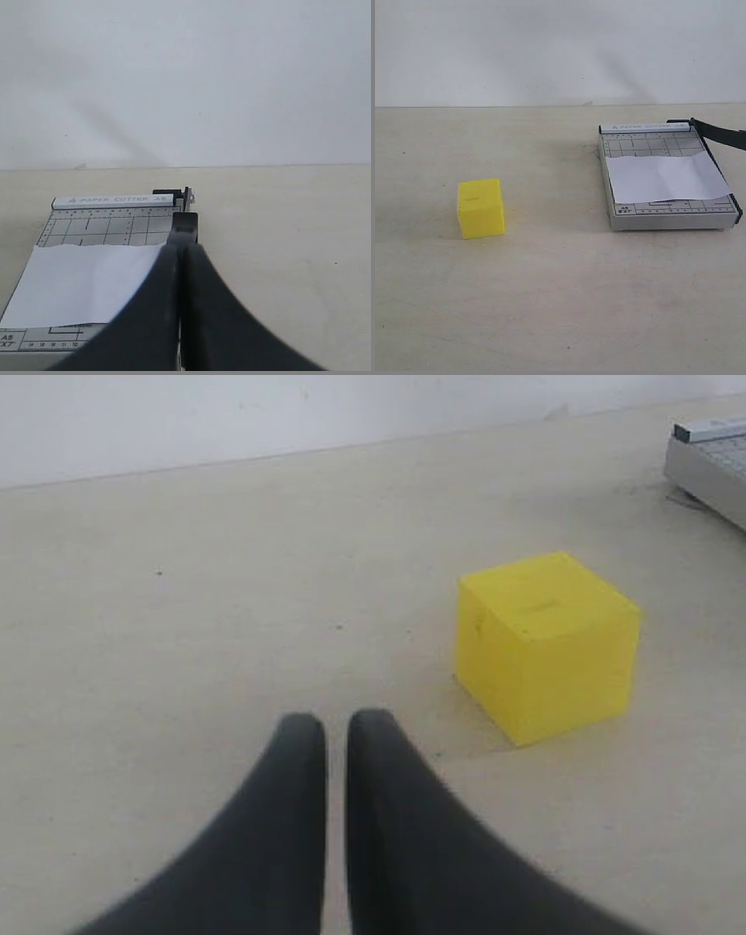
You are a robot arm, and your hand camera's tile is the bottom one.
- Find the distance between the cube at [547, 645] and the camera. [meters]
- 0.361 m
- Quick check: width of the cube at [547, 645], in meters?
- 0.092 m
